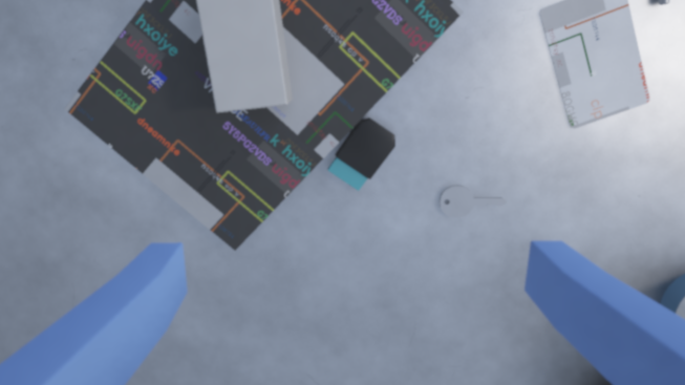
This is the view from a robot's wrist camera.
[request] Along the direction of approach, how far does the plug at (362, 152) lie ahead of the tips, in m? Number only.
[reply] 0.170
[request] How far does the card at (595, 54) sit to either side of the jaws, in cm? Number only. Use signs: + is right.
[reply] 17.1
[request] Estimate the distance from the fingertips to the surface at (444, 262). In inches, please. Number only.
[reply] 8.5
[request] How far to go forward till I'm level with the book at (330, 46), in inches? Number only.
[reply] 6.7
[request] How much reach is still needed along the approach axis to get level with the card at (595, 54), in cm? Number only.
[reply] 17.0
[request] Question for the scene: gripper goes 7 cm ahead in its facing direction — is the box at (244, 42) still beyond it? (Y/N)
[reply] Y
